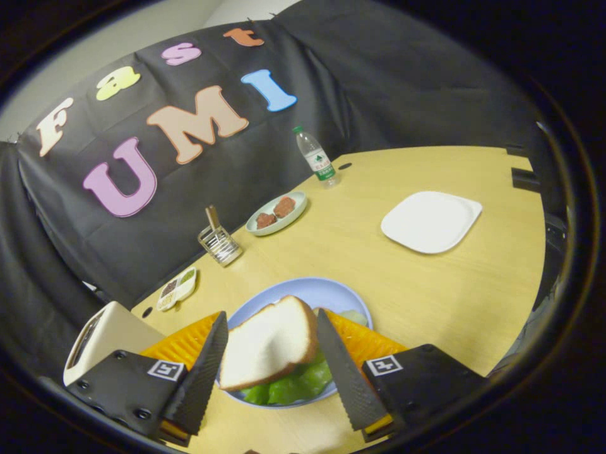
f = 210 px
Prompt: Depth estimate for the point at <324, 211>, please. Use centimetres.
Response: 49.4 centimetres

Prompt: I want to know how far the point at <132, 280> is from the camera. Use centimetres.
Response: 62.5 centimetres

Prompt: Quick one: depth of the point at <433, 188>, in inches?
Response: 13.7 inches

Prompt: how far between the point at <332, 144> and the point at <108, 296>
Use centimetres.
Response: 137.6 centimetres

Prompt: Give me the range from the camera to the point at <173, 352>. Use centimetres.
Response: 6.8 centimetres

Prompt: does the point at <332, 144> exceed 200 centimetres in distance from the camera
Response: No

